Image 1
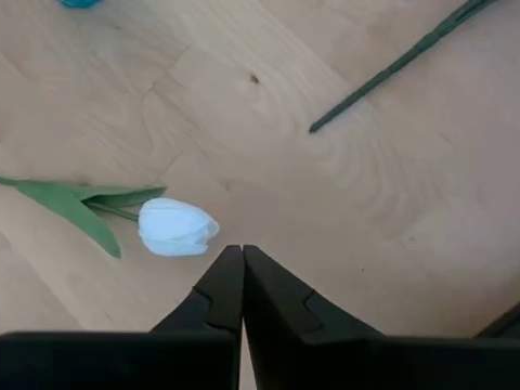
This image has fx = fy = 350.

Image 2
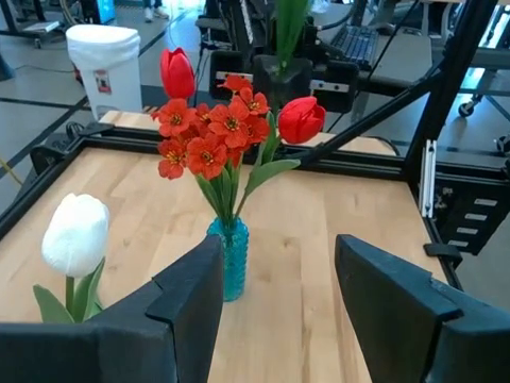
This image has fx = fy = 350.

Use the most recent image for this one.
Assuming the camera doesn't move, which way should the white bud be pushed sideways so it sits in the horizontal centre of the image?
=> right
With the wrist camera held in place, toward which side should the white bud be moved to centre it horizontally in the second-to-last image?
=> right
